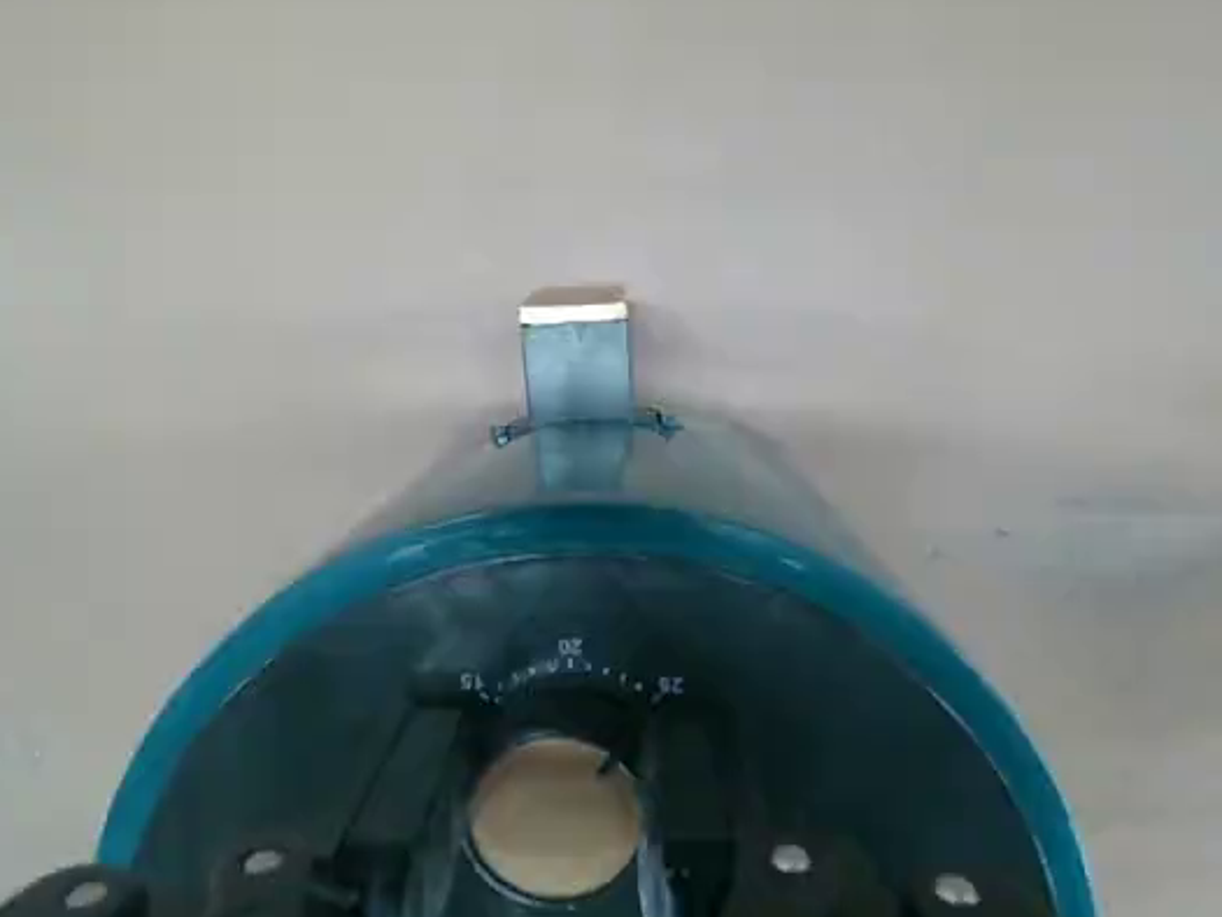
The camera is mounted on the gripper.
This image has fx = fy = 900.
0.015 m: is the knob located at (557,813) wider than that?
Yes.
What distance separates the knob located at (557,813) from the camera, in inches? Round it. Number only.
6
